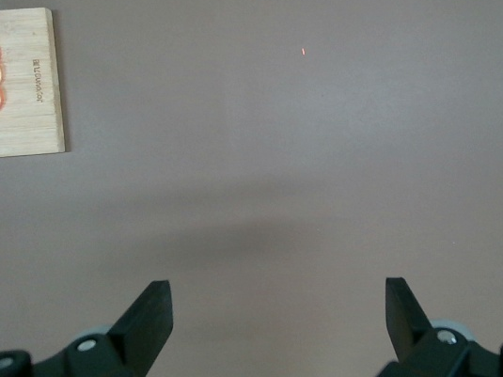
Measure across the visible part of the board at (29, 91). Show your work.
Real span: about 23.8 cm
Edge pixels: (25, 8), (32, 154)
Span in the image = sqrt((32 - 25)^2 + (154 - 8)^2) = 146 px
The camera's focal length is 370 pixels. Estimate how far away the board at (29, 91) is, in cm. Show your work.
Distance from the camera = focal length * real span / span in the image = 370 * 23.8 / 146 = 60.3 cm
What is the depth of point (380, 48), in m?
0.61
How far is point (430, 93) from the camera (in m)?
0.61
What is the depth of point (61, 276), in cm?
62.3
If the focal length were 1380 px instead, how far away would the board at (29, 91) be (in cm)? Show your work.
Distance from the camera = focal length * real span / span in the image = 1380 * 23.8 / 146 = 225.0 cm
